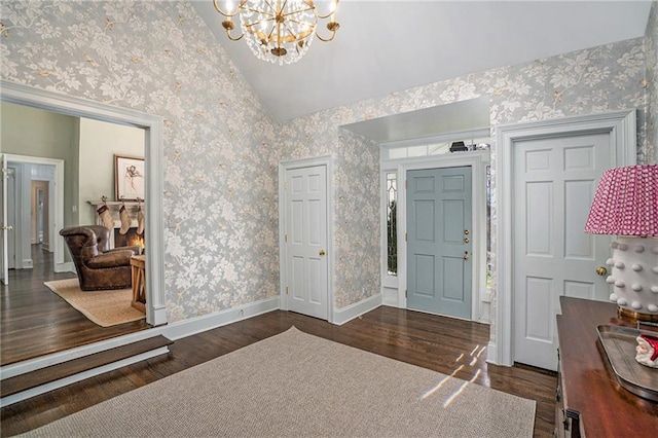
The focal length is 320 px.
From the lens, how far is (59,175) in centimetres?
651

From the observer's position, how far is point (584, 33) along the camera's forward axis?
91.6 inches

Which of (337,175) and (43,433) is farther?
(337,175)

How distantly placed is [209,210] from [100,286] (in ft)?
8.78

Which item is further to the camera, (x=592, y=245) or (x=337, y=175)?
(x=337, y=175)

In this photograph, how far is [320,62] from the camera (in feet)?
11.0

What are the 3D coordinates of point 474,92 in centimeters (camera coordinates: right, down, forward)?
(131, -114, 287)

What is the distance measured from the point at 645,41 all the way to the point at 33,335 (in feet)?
18.1

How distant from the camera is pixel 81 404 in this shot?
2.21 metres

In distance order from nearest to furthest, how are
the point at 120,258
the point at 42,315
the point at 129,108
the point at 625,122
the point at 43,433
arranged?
the point at 43,433 < the point at 625,122 < the point at 129,108 < the point at 42,315 < the point at 120,258

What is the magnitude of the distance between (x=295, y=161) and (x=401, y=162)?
147cm

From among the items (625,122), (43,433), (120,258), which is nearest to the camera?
(43,433)

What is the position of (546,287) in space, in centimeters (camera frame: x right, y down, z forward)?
(183, 58, 269)

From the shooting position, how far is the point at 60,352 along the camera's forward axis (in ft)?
8.50

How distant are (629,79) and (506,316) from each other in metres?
2.00

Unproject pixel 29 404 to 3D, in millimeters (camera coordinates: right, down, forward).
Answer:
(-2085, 1291, 2215)

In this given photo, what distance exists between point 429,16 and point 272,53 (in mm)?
1351

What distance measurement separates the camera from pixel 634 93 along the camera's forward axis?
226 centimetres

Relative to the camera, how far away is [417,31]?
2.74m

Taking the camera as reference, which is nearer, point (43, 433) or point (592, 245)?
point (43, 433)

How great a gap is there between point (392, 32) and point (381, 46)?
0.55ft

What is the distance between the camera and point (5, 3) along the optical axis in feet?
7.72

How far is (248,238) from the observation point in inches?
160
